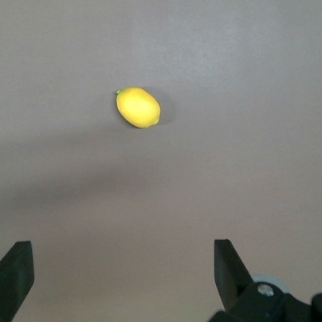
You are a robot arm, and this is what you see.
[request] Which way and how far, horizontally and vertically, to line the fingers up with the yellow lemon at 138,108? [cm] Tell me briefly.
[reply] 0.5 centimeters right and 5.6 centimeters up should do it.
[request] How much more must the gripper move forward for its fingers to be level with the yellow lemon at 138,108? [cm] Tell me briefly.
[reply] Roughly 39.5 centimeters ahead of the tips.
